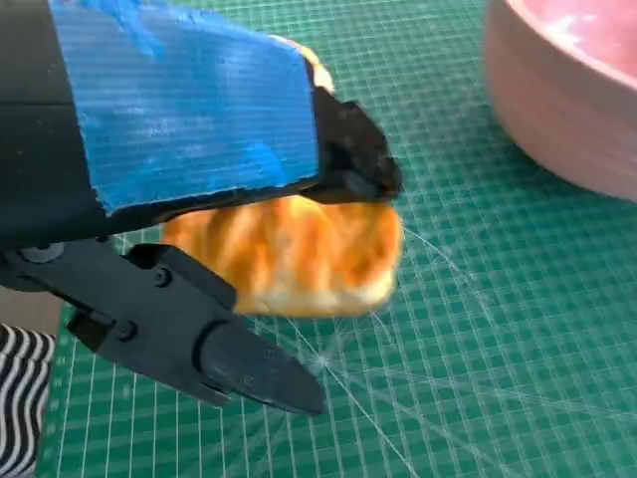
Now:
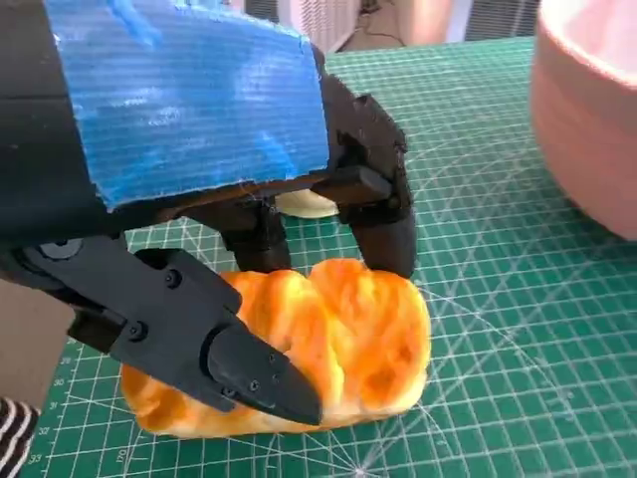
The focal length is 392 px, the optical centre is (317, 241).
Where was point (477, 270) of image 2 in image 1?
[423, 197]
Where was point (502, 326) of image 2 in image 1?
[440, 244]
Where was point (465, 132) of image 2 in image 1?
[426, 66]
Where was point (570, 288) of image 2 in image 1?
[501, 213]
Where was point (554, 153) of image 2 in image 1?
[498, 92]
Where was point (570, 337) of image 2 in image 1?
[495, 253]
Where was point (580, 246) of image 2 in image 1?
[516, 177]
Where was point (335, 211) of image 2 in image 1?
hidden
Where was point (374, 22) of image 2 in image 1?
out of view
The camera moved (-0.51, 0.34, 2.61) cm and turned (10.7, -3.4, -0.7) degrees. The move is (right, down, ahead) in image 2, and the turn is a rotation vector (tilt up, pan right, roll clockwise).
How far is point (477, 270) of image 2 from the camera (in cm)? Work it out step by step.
In image 1: (423, 197)
Lens distortion: small
Without the rotation = (423, 197) rotated by (-10.7, 3.4, 0.7) degrees = (448, 272)
Parallax in x = 448 − 477 = -29 px
Pixels from centre = 448 − 317 = 131 px
Depth = (focal length × move right − pixels from centre × move ahead) / parallax = (392 × (-0.51) − 131 × 2.61) / (-29) = (-199.92 − 341.91) / (-29) = -541.83 / (-29) = 18.7 cm
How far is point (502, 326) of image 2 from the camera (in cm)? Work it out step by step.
In image 1: (440, 244)
Lens distortion: small
Without the rotation = (440, 244) rotated by (-10.7, 3.4, 0.7) degrees = (468, 321)
Parallax in x = 468 − 502 = -34 px
Pixels from centre = 468 − 317 = 151 px
Depth = (focal length × move right − pixels from centre × move ahead) / parallax = (392 × (-0.51) − 151 × 2.61) / (-34) = (-199.92 − 394.11) / (-34) = -594.03 / (-34) = 17.5 cm
